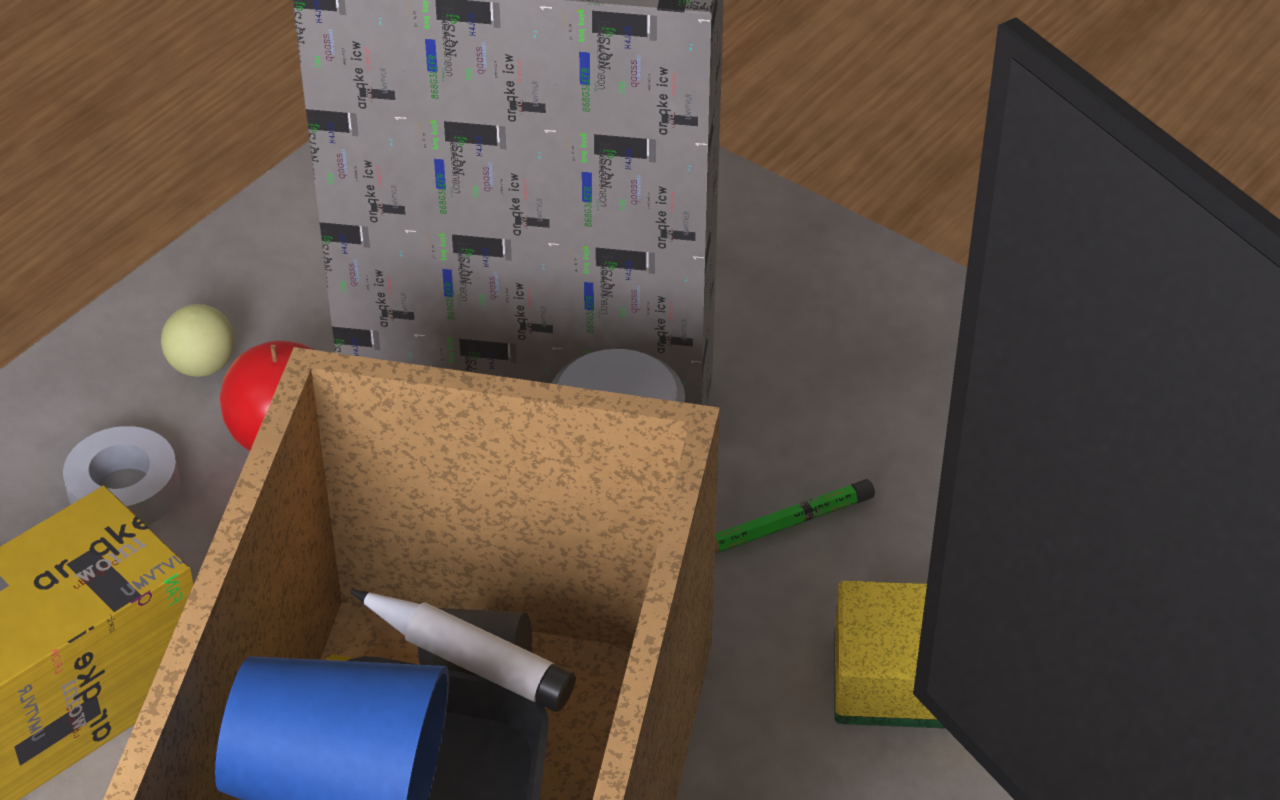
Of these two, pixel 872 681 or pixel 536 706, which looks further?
pixel 872 681

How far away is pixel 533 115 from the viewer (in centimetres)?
119.3

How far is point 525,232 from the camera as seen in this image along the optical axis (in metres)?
1.247

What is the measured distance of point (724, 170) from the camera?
1.513 meters

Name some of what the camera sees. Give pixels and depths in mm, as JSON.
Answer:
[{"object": "ball", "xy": [197, 340], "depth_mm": 1361}, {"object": "cup", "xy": [331, 730], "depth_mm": 987}]

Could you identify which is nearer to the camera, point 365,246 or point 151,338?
point 365,246

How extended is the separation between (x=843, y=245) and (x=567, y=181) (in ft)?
0.953

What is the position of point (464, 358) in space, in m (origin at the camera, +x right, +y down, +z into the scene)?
(-0.092, -0.022, 1.317)

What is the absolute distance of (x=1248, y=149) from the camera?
288.5 centimetres

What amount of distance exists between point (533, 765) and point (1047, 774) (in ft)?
0.720

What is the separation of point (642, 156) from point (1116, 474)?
0.376m

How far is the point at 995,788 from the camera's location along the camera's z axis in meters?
1.196

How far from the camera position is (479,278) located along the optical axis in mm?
1274

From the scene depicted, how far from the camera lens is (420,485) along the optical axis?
1197mm

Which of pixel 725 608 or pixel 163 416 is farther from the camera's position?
pixel 163 416

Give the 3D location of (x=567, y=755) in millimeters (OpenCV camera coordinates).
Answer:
(-35, 171, 1206)

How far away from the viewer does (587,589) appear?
4.026 feet

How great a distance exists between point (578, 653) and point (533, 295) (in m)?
0.183
